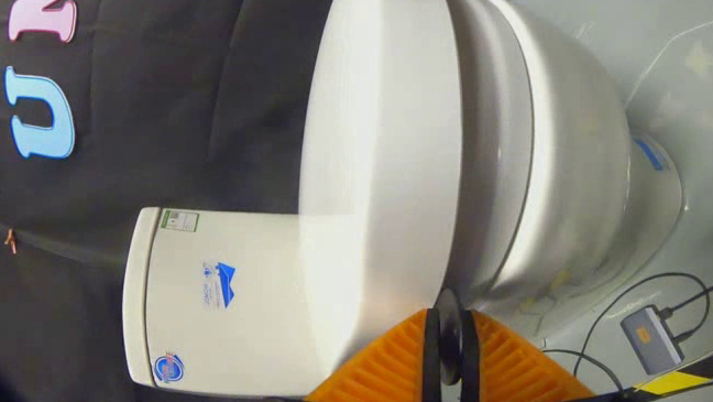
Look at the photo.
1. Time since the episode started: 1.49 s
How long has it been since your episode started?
It has been 1.49 seconds since the episode started.
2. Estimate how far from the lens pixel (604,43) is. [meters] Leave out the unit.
0.444
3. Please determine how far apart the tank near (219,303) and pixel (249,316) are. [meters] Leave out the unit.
0.048
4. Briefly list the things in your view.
Toilet, orange gripper fingers, dark cloth, colourful letters, grey box, cables, striped tape
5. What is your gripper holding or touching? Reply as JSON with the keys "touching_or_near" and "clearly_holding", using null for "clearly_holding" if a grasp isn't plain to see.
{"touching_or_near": "toilet lid and seat", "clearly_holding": null}
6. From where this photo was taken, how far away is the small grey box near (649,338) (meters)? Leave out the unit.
0.329
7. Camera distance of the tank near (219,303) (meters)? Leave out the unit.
0.470
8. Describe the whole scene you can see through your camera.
A white toilet with stickers on its tank appears turned on its side in the view, in front of a dark cloth backdrop with colourful letters on it. Orange gripper fingers reach in from the bottom edge, near the toilet's seat and lid. On the pale floor to the right there is a small grey box with black cables and a strip of yellow and black tape.
